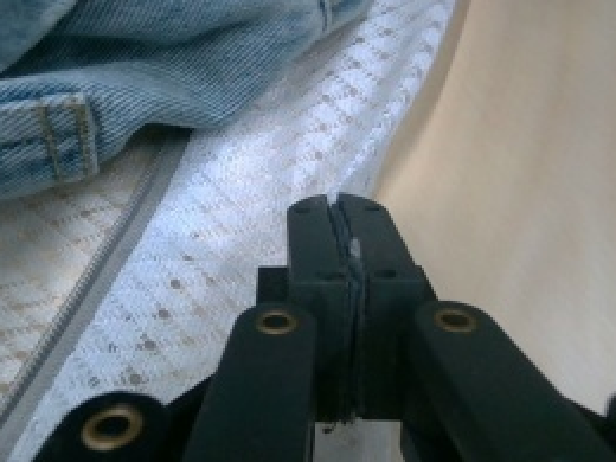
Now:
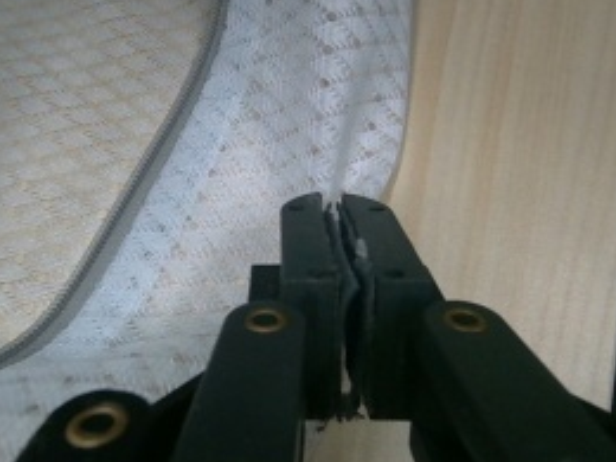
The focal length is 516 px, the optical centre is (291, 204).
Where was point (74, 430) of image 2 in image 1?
on the gripper
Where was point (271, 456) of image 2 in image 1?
on the gripper
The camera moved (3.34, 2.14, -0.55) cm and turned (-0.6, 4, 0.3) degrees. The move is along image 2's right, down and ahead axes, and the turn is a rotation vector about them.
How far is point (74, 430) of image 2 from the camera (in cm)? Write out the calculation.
In image 1: it moves with the camera, so can't triangulate
Depth ≈ 5.4 cm
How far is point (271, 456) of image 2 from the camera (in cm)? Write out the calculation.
In image 1: it moves with the camera, so can't triangulate
Depth ≈ 4.9 cm
